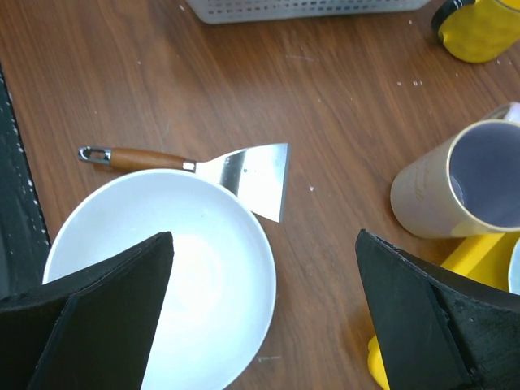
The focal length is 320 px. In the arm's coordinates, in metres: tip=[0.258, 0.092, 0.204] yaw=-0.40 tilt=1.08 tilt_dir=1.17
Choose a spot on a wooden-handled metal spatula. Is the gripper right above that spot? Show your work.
Wooden-handled metal spatula: at (253, 172)
Where the gripper would land: (263, 249)
Gap right in the image ≈ -0.011 m
Gap up in the image ≈ 0.089 m
Image right, in the arm's axes = (cos(yaw), sin(yaw)) = (cos(-0.40), sin(-0.40)) = (0.921, -0.389)
Image up, in the arm's axes = (-sin(yaw), cos(yaw)) = (0.389, 0.921)
Move = gap right × image right + gap up × image up = -0.011 × (0.921, -0.389) + 0.089 × (0.389, 0.921) = (0.024, 0.086) m
Target = tip + move = (0.258, 0.092) + (0.024, 0.086) = (0.282, 0.178) m
Length of the move = √(0.024² + 0.086²) = 0.089 m
Lined up (within 0.02 m)? 0.089 ≥ 0.02, so no
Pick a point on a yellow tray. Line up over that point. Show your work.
Yellow tray: at (466, 260)
Where the gripper would land: (263, 249)
Gap right in the image ≈ 0.177 m
Gap up in the image ≈ -0.008 m
Image right, in the arm's axes = (cos(yaw), sin(yaw)) = (cos(-0.40), sin(-0.40)) = (0.921, -0.389)
Image up, in the arm's axes = (-sin(yaw), cos(yaw)) = (0.389, 0.921)
Move = gap right × image right + gap up × image up = 0.177 × (0.921, -0.389) + (-0.008) × (0.389, 0.921) = (0.160, -0.076) m
Target = tip + move = (0.258, 0.092) + (0.160, -0.076) = (0.418, 0.016) m
Length of the move = √(0.160² + (-0.076)²) = 0.177 m
Lined up before the move (within 0.02 m)? 0.177 ≥ 0.02, so no
